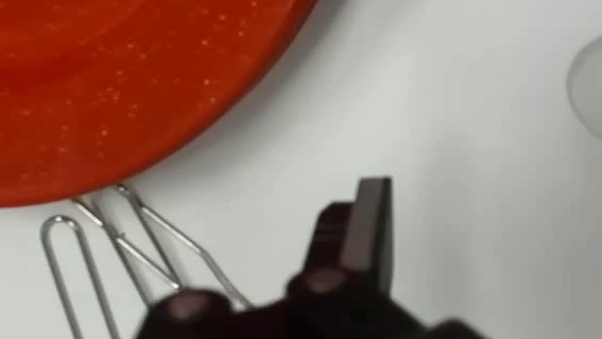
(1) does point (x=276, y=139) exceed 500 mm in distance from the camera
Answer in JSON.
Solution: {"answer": false}
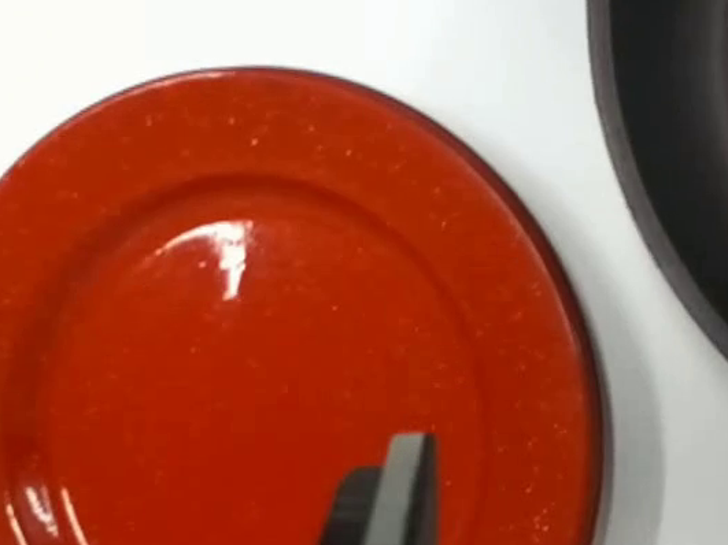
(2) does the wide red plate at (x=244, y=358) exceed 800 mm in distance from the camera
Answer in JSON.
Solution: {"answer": false}
